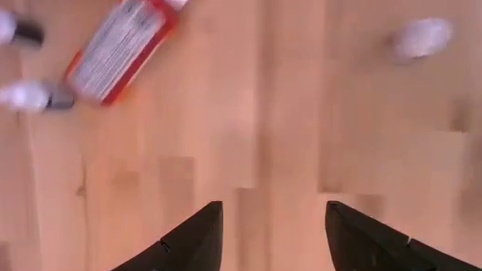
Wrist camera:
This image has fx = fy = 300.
Would lining up on the small white-capped bottle @ 423,37 mean heading right? Reply YES or NO.
YES
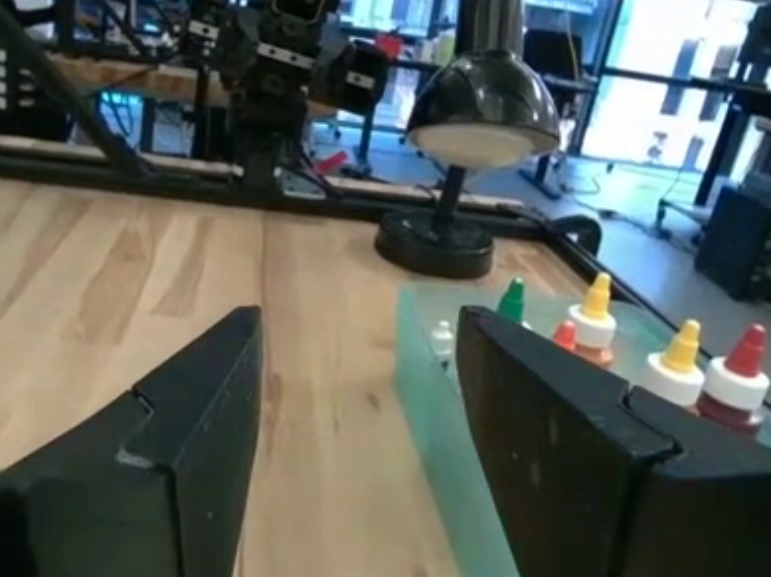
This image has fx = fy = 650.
Would lining up on the red bottle @ 736,384 mean heading right? Reply YES or NO.
YES
